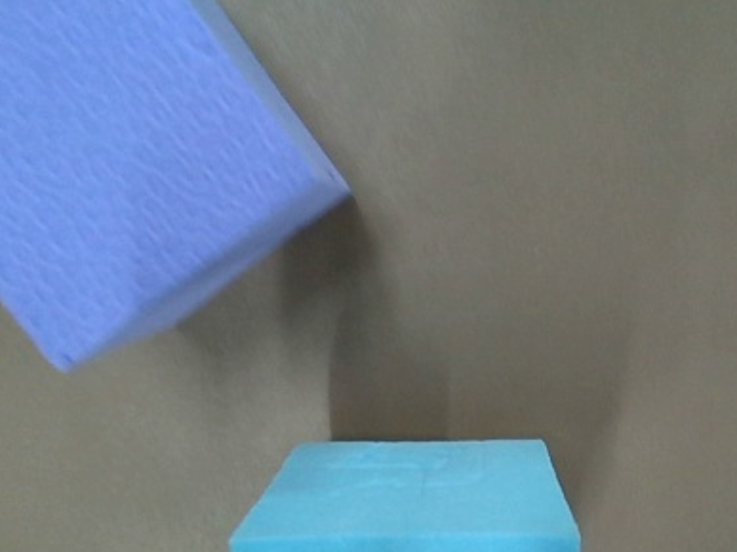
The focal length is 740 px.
is the surface at (322, 385) closer than 400 mm to the camera
Answer yes or no.

Yes

Which is the more faraway one, the surface at (90, 63) or the surface at (218, 520)?

The surface at (218, 520)

Checking: how far is the surface at (90, 63) from the surface at (705, 404)? Roughly is fine.

About 165 mm

the depth at the surface at (705, 404)? Roughly is fine.

About 189 mm

closer to camera: the surface at (223, 52) or the surface at (703, 518)?

The surface at (223, 52)

what is distance between the surface at (694, 324) and the surface at (703, 518)
Roughly is fine.

About 56 mm

